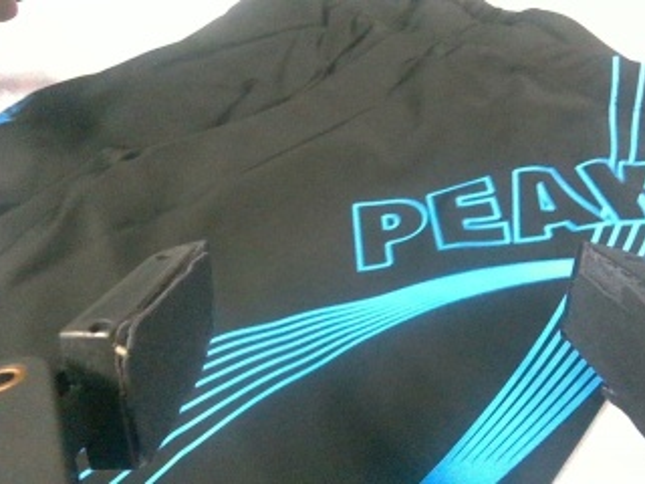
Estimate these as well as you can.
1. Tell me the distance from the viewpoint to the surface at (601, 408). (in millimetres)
About 132 millimetres.
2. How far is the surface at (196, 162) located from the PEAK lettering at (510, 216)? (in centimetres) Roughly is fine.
I'd say 17 centimetres.
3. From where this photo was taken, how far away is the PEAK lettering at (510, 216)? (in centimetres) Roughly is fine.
I'd say 18 centimetres.
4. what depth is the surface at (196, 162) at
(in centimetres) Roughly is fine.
Somewhere near 25 centimetres.
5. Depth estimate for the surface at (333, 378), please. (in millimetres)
157 millimetres or so.
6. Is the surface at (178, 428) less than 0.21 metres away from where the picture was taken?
yes
